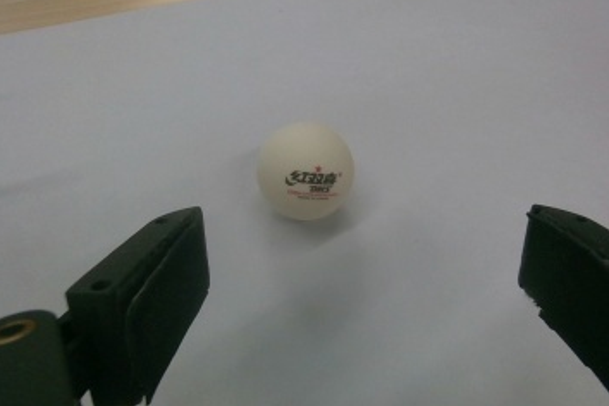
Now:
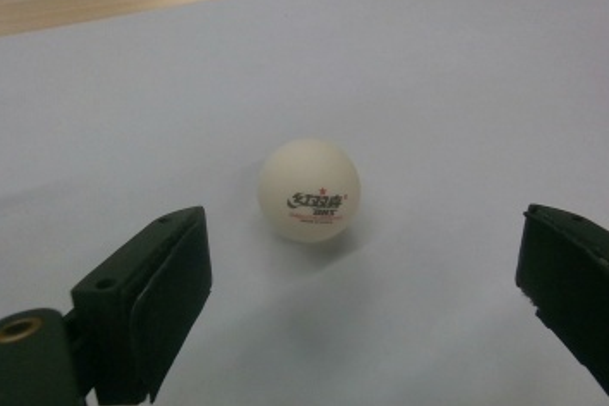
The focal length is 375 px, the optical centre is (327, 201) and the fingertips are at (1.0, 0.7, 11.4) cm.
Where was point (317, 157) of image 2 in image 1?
[312, 137]
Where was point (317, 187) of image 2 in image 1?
[313, 165]
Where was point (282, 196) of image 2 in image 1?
[281, 175]
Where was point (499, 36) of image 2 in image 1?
[493, 33]
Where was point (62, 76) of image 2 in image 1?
[62, 72]
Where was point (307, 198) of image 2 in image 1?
[303, 176]
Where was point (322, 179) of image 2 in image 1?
[318, 158]
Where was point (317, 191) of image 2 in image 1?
[313, 169]
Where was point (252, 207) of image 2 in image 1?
[251, 190]
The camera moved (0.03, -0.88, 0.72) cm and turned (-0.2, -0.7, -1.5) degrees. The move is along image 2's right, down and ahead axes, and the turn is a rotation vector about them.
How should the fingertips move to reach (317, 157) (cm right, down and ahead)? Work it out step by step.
In image 1: (312, 137)
Lens distortion: small
Without the rotation = (312, 137) rotated by (0.2, 0.7, 1.5) degrees = (318, 135)
Shift in y = 135 - 157 = -22 px
Pixels from centre = 135 - 201 = -66 px
Depth = (focal length * move down - pixels from centre * move ahead) / shift = (375 * (-0.88) - (-66) * 0.72) / (-22) = (-330 - (-47.52)) / (-22) = -282.48 / (-22) = 12.8 cm
Right of the camera = (x - centre x) * depth / focal length = (317 - 327) * 12.8 / 375 = -0.3 cm
Down from the camera = (y - centre y) * depth / focal length = (157 - 201) * 12.8 / 375 = -1.5 cm
Offset = (right, down, depth) - fingertips = (-0.3, -1.5, 12.8) - (1.0, 0.7, 11.4) = (-1.3, -2.2, 1.4) cm
Is that point where the fingertips would close? no
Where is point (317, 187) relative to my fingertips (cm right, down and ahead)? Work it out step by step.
In image 1: (313, 165)
Lens distortion: small
Without the rotation = (313, 165) rotated by (0.2, 0.7, 1.5) degrees = (319, 163)
Shift in y = 163 - 187 = -24 px
Pixels from centre = 163 - 201 = -38 px
Depth = (focal length * move down - pixels from centre * move ahead) / shift = (375 * (-0.88) - (-38) * 0.72) / (-24) = (-330 - (-27.36)) / (-24) = -302.64 / (-24) = 12.6 cm
Right of the camera = (x - centre x) * depth / focal length = (317 - 327) * 12.6 / 375 = -0.3 cm
Down from the camera = (y - centre y) * depth / focal length = (187 - 201) * 12.6 / 375 = -0.5 cm
Offset = (right, down, depth) - fingertips = (-0.3, -0.5, 12.6) - (1.0, 0.7, 11.4) = (-1.3, -1.2, 1.2) cm
Is that point where the fingertips would close? no
